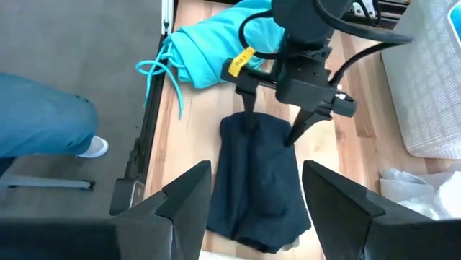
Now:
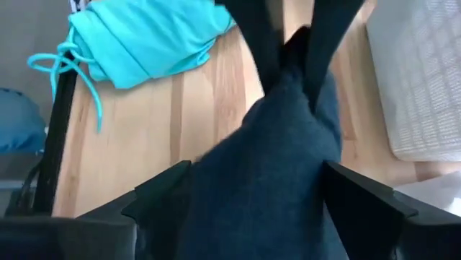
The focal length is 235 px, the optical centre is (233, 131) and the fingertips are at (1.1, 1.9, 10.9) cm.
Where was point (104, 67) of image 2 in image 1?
[189, 71]
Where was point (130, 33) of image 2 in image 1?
[209, 47]
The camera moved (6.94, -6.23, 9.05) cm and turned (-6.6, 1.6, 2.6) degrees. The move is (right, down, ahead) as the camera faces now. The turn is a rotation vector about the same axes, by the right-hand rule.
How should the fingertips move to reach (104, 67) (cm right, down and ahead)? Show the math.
Same point in image 1: (189, 71)
Lens distortion: small
With the camera's turn undone = (189, 71) rotated by (6.6, -1.6, -2.6) degrees = (177, 43)
Disparity in x = 177 - 104 = 73 px
Pixels from centre = 177 - 233 = -56 px
Depth = (focal length * move right - pixels from centre * move ahead) / disparity = (235 * 6.94 - (-56) * 9.05) / 73 = (1630.9 - (-506.8)) / 73 = 2137.7 / 73 = 29.3 cm
Right of the camera ≈ -16.4 cm
Down from the camera ≈ -8.0 cm
Offset = (right, down, depth) - fingertips = (-16.4, -8.0, 29.3) - (1.1, 1.9, 10.9) = (-17.5, -9.9, 18.4) cm
If I closed now, would that point be between the fingertips? no
